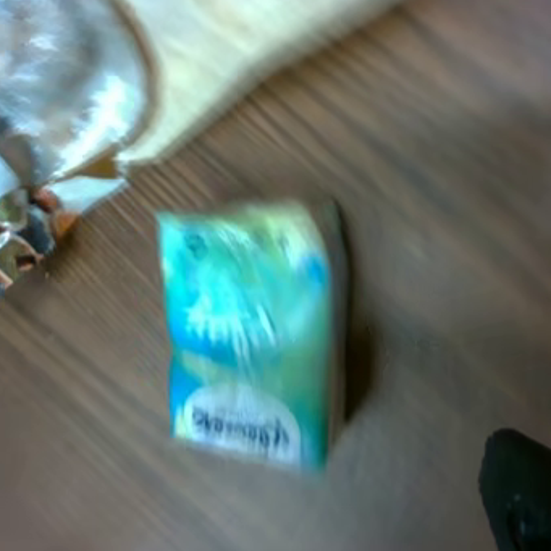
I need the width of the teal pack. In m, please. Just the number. 0.048
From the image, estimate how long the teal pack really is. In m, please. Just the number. 0.070
